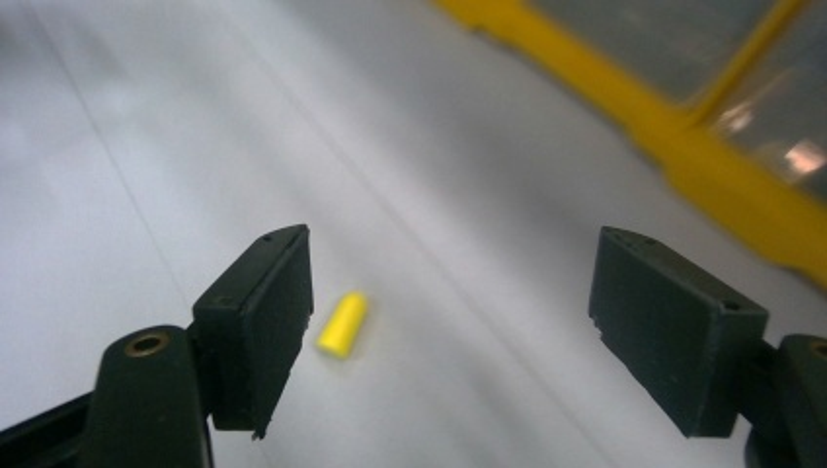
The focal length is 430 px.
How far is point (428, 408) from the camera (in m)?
0.152
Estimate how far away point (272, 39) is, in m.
0.254
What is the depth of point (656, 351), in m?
0.080
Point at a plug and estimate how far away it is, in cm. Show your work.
Pixel: (344, 324)
Edge pixels: (330, 353), (358, 291)
Apparent size = sqrt((358 - 330)^2 + (353 - 291)^2) = 68 px
Real size: about 2.5 cm
Depth = focal length * real size / apparent size = 430 * 2.5 / 68 = 15.8 cm
